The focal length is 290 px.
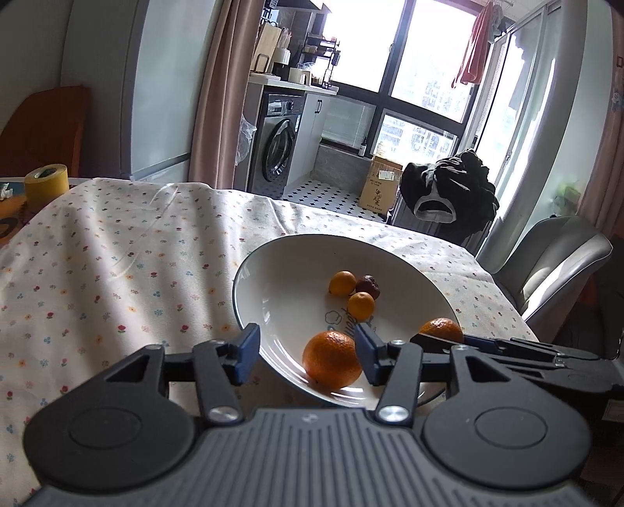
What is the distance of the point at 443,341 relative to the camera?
0.548ft

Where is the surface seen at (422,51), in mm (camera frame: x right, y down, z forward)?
(1028, -1873, 1956)

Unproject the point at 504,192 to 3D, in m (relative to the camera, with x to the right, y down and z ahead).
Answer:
(0.993, -0.341, 1.188)

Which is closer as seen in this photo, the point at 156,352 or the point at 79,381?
the point at 156,352

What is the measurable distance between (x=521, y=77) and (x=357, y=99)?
1.54m

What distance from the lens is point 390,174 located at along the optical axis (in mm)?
2281

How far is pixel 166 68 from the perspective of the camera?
0.71m

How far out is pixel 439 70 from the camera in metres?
1.98

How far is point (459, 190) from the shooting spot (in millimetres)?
1017

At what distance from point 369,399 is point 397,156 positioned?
2755 millimetres

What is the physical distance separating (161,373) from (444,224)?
1.24 m

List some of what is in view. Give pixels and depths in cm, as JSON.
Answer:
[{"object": "loose orange mandarin", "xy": [332, 358], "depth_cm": 18.5}, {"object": "dark wrinkled dried fruit", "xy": [369, 285], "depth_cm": 28.2}]

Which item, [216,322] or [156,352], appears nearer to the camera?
[156,352]

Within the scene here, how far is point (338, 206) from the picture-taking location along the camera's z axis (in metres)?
2.38

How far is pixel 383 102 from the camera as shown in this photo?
234.7 centimetres

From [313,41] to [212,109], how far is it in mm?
1936

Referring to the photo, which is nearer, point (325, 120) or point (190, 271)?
point (190, 271)

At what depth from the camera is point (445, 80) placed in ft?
6.58
